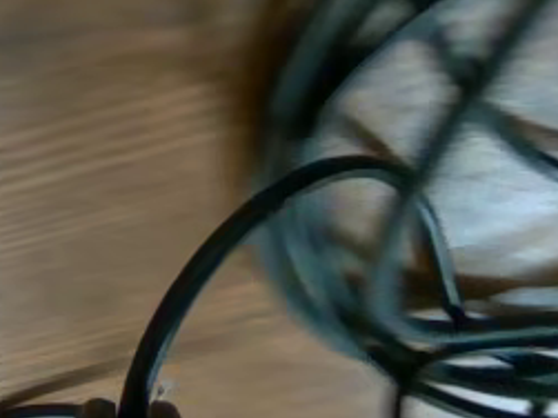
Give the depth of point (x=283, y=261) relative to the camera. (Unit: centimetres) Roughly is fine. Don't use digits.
thirteen centimetres
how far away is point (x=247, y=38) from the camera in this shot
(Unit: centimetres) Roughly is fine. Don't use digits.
ten centimetres
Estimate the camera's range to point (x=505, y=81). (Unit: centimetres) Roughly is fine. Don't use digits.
eleven centimetres
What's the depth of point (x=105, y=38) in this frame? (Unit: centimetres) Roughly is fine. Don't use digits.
nine centimetres
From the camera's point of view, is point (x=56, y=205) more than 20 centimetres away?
no
